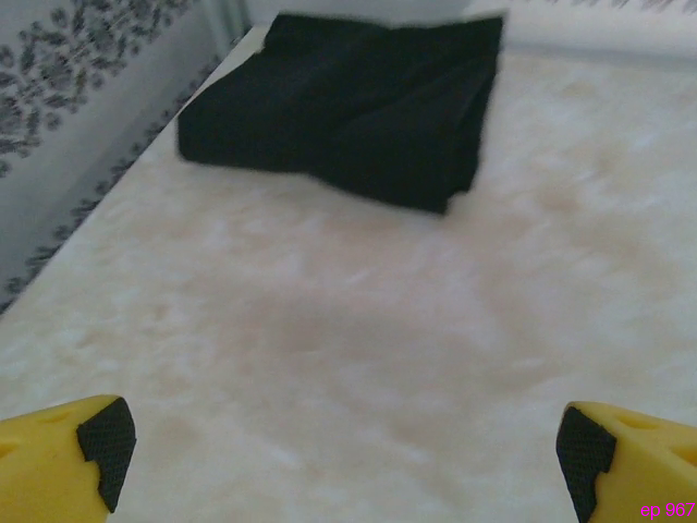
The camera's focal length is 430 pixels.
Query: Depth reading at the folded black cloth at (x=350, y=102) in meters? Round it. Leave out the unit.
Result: 0.33
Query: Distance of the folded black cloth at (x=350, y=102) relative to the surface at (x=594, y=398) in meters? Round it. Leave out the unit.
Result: 0.26
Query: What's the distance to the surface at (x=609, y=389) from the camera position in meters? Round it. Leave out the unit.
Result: 0.23
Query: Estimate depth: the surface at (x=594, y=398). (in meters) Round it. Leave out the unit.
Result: 0.23
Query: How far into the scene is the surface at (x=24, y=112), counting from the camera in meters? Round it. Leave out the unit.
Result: 0.33
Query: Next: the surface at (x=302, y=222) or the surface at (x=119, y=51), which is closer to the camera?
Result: surface at (x=302, y=222)
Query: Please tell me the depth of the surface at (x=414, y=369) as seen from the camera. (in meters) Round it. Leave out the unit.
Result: 0.25
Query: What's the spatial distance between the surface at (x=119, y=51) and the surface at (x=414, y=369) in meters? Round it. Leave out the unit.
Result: 0.39
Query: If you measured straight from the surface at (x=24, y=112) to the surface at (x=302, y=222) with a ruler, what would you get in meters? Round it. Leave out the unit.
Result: 0.23
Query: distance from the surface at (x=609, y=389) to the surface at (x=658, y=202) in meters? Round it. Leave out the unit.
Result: 0.16
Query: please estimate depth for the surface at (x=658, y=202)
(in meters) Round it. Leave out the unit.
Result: 0.31
